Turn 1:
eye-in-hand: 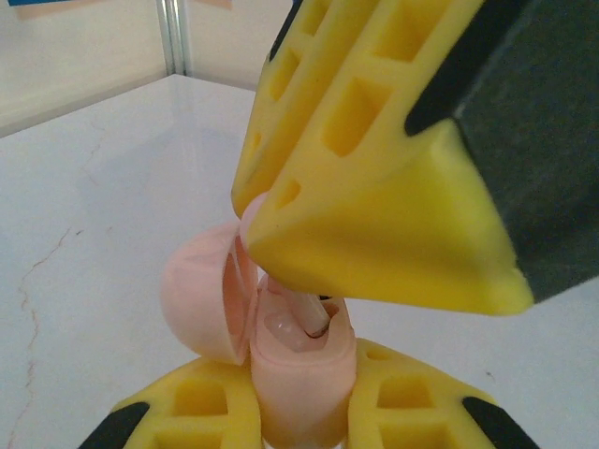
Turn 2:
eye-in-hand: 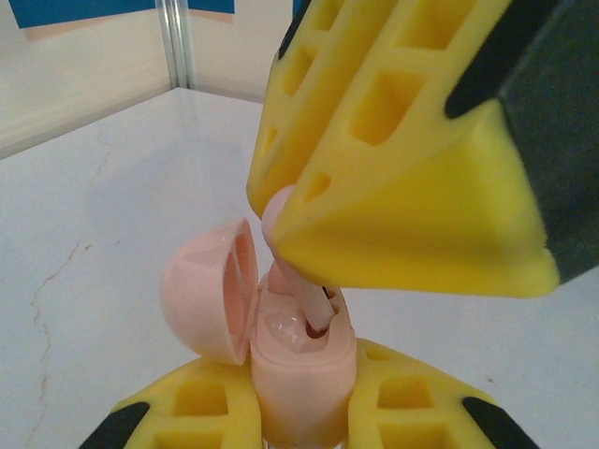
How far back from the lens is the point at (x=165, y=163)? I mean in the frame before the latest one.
42.3cm
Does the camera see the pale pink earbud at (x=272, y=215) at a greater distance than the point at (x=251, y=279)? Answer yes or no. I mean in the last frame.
no
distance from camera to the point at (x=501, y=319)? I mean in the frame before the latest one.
27.5cm
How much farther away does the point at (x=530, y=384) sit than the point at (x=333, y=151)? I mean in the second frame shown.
18.9cm
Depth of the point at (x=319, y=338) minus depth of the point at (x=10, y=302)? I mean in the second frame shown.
-20.8cm
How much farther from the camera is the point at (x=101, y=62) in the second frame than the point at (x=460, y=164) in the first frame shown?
54.2cm
